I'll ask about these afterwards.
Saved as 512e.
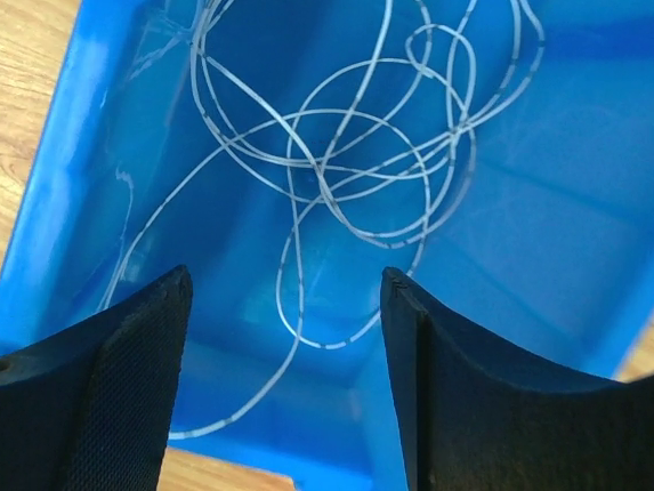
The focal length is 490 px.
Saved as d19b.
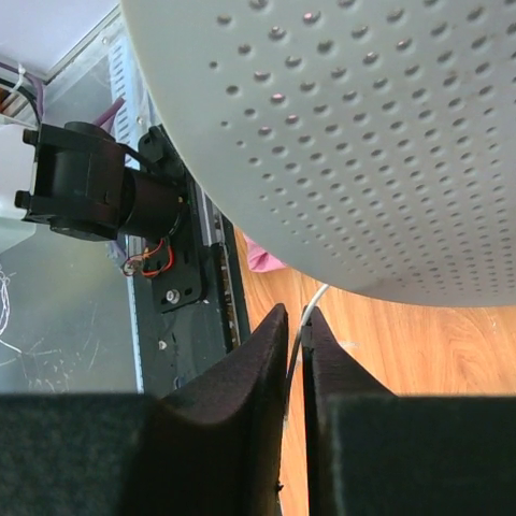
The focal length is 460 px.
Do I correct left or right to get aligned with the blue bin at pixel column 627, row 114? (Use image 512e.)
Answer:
Right, that's it.
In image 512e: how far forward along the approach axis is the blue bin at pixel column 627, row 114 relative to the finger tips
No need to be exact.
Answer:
3 centimetres more.
